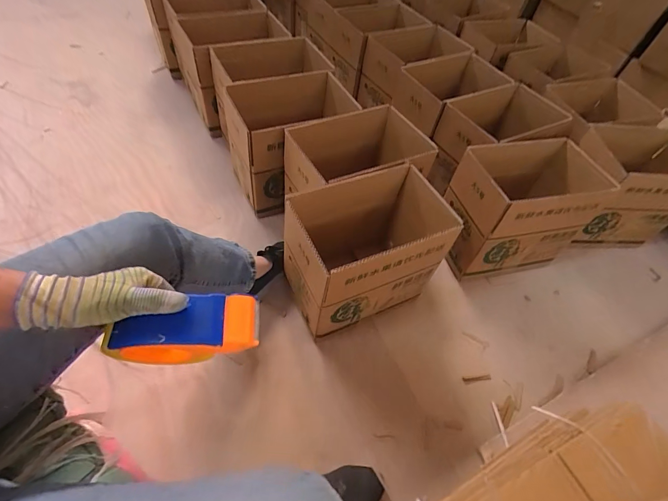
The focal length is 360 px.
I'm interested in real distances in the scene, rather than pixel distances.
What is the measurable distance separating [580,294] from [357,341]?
0.672 metres

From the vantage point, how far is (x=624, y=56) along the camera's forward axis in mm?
1495

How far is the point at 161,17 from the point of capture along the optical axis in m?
1.718

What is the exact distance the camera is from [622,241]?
3.667 ft

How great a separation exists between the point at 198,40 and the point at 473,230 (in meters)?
1.149

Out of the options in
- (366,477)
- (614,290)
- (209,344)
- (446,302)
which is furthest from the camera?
(614,290)

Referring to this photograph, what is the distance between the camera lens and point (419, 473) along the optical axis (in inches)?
28.18

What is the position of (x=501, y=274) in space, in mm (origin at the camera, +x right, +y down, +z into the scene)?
(485, 69, 1037)

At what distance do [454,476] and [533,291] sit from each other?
0.557 m

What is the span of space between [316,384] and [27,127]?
150.4 centimetres

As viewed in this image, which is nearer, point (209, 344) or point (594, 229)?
point (209, 344)

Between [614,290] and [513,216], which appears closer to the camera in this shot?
[513,216]

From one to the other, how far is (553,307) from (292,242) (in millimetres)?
764

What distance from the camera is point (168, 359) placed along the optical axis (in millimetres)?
435

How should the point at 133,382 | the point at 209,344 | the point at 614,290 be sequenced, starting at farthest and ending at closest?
1. the point at 614,290
2. the point at 133,382
3. the point at 209,344

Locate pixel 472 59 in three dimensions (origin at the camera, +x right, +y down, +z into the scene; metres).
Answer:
(0.423, -0.584, 1.093)

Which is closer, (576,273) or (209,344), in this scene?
(209,344)

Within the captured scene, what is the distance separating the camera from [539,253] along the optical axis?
38.35 inches

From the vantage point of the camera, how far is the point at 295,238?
72.8cm

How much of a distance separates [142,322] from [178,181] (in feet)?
3.264

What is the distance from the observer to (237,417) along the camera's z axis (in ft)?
2.486

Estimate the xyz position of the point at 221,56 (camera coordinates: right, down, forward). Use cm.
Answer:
(-37.5, -64.8, 119.3)

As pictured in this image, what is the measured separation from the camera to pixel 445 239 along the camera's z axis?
0.711 meters
